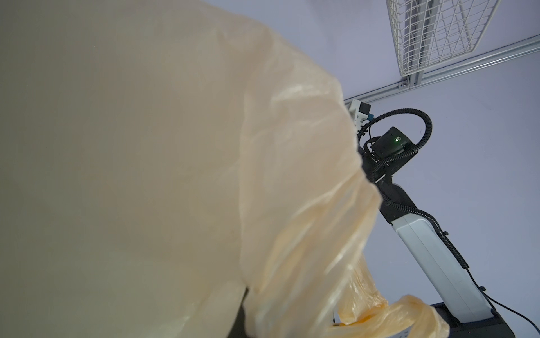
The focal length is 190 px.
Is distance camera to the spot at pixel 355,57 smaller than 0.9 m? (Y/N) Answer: Y
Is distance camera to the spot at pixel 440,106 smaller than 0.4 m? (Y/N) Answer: N
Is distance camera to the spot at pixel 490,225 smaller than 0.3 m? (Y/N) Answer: N
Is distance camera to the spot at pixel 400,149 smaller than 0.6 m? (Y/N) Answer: Y
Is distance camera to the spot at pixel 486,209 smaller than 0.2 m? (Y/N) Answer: N
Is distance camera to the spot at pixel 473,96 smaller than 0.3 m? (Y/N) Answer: N
